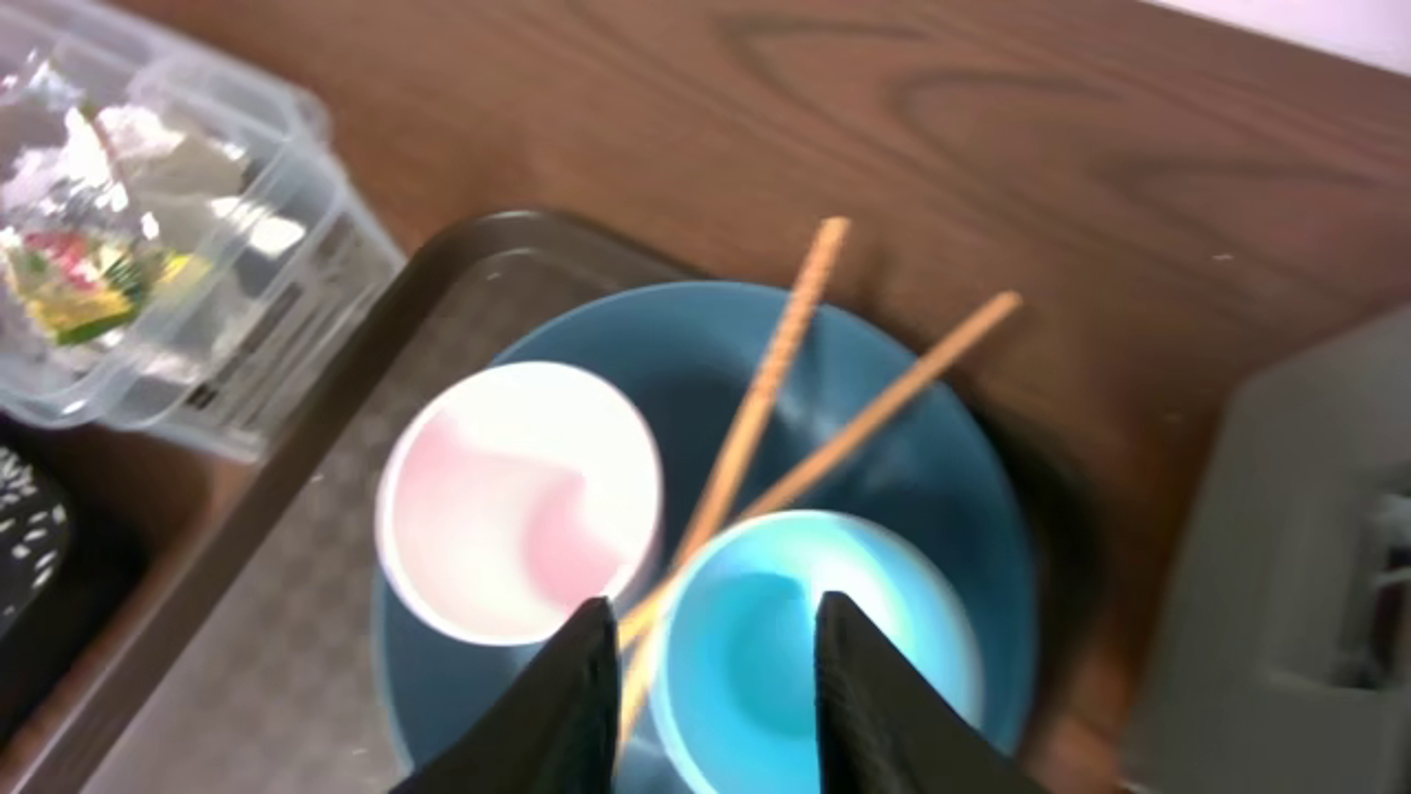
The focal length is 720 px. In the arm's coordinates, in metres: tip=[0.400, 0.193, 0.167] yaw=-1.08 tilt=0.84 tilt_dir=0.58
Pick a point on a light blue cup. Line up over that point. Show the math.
Light blue cup: at (739, 607)
Spot straight below the gripper: (743, 685)
Error right in the picture: about 0.000 m
Error up in the picture: about 0.025 m
Picture right, in the arm's axes = (cos(yaw), sin(yaw)) = (cos(-1.08), sin(-1.08)) = (0.471, -0.882)
Picture up, in the arm's axes = (-sin(yaw), cos(yaw)) = (0.882, 0.471)
Move = error right * picture right + error up * picture up = 0.000 * (0.471, -0.882) + 0.025 * (0.882, 0.471) = (0.022, 0.012) m
New position = tip + move = (0.400, 0.193) + (0.022, 0.012) = (0.422, 0.205) m
Distance to move = sqrt(0.022^2 + 0.012^2) = 0.025 m
Lined up to begin with (within 0.02 m)? 0.025 >= 0.02, so no
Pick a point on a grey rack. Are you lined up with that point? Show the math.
Grey rack: at (1301, 554)
Spot straight below the gripper: (743, 685)
Error right in the picture: about 0.160 m
Error up in the picture: about 0.035 m
Picture right, in the arm's axes = (cos(yaw), sin(yaw)) = (cos(-1.08), sin(-1.08)) = (0.471, -0.882)
Picture up, in the arm's axes = (-sin(yaw), cos(yaw)) = (0.882, 0.471)
Move = error right * picture right + error up * picture up = 0.160 * (0.471, -0.882) + 0.035 * (0.882, 0.471) = (0.106, -0.125) m
New position = tip + move = (0.400, 0.193) + (0.106, -0.125) = (0.506, 0.068) m
Distance to move = sqrt(0.106^2 + (-0.125)^2) = 0.164 m
Lined up (within 0.02 m)? 0.164 >= 0.02, so no
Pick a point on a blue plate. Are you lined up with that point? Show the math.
Blue plate: at (642, 331)
Spot straight below the gripper: (743, 685)
Error right in the picture: about -0.034 m
Error up in the picture: about 0.120 m
Picture right, in the arm's axes = (cos(yaw), sin(yaw)) = (cos(-1.08), sin(-1.08)) = (0.471, -0.882)
Picture up, in the arm's axes = (-sin(yaw), cos(yaw)) = (0.882, 0.471)
Move = error right * picture right + error up * picture up = -0.034 * (0.471, -0.882) + 0.120 * (0.882, 0.471) = (0.090, 0.087) m
New position = tip + move = (0.400, 0.193) + (0.090, 0.087) = (0.490, 0.280) m
Distance to move = sqrt(0.090^2 + 0.087^2) = 0.125 m
Lined up (within 0.02 m)? 0.125 >= 0.02, so no
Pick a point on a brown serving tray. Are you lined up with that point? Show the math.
Brown serving tray: at (334, 420)
Spot straight below the gripper: (743, 685)
Error right in the picture: about -0.170 m
Error up in the picture: about 0.101 m
Picture right, in the arm's axes = (cos(yaw), sin(yaw)) = (cos(-1.08), sin(-1.08)) = (0.471, -0.882)
Picture up, in the arm's axes = (-sin(yaw), cos(yaw)) = (0.882, 0.471)
Move = error right * picture right + error up * picture up = -0.170 * (0.471, -0.882) + 0.101 * (0.882, 0.471) = (0.009, 0.198) m
New position = tip + move = (0.400, 0.193) + (0.009, 0.198) = (0.409, 0.391) m
Distance to move = sqrt(0.009^2 + 0.198^2) = 0.198 m
Lined up (within 0.02 m)? 0.198 >= 0.02, so no
